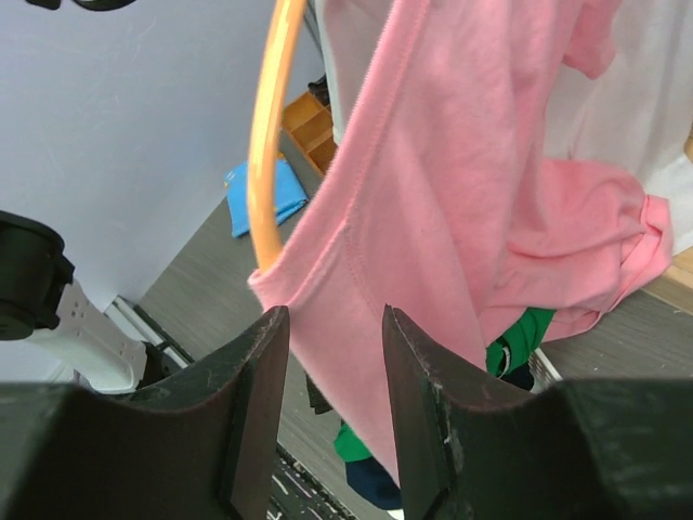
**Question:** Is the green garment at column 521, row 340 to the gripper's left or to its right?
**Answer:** right

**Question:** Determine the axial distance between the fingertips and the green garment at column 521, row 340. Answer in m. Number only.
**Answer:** 0.11

